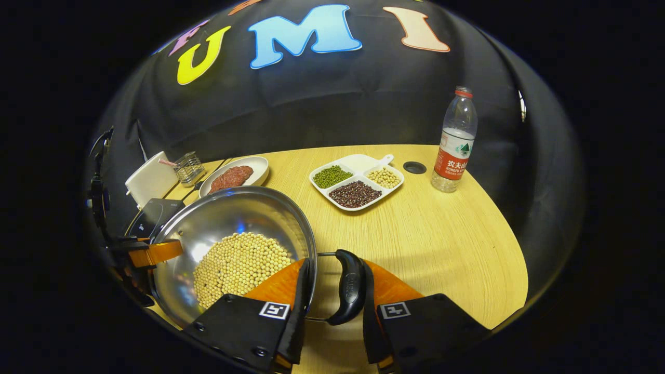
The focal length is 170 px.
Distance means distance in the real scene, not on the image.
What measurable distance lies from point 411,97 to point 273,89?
430 millimetres

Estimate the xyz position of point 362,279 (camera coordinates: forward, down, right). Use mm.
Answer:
(100, 70, 20)

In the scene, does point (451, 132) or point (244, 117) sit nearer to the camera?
point (451, 132)

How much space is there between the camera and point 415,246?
0.202m

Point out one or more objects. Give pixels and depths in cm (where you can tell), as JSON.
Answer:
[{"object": "water bottle", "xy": [454, 140]}, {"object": "pot", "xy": [234, 215], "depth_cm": 23.8}]

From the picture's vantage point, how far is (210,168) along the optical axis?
51.7 cm

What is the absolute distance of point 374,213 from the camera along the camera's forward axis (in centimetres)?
26.6

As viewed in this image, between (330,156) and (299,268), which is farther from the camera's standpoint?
(330,156)

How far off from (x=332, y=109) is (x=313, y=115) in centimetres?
6.2

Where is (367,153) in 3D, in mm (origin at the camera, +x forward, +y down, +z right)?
(453, -121, 93)

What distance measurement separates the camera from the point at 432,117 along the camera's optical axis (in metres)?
0.419

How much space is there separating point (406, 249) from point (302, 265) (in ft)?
0.488

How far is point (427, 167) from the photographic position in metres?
0.361

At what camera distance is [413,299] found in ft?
0.217

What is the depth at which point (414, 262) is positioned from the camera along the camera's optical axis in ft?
0.595

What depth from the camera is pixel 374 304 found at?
7.1cm

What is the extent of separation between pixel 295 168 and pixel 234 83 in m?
0.430
